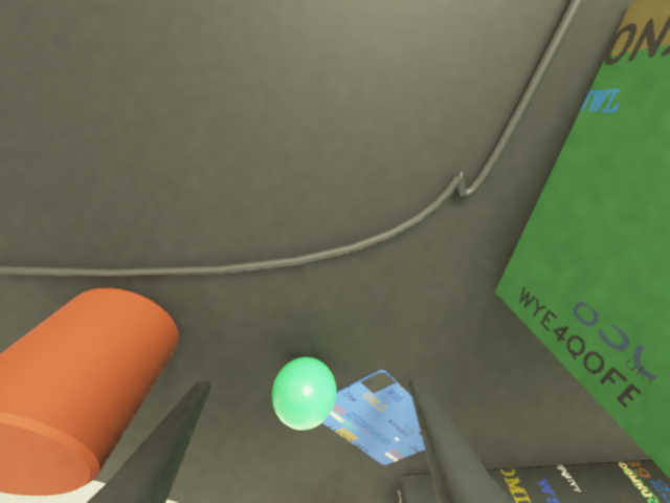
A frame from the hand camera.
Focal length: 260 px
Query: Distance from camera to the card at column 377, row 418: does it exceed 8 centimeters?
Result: Yes.
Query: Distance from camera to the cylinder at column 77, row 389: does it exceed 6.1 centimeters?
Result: Yes.
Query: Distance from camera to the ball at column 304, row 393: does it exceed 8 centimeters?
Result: Yes.
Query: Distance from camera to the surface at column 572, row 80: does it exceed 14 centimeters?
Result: No.
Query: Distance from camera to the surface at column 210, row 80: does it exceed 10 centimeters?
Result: No.
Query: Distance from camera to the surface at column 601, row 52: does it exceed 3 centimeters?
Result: Yes.
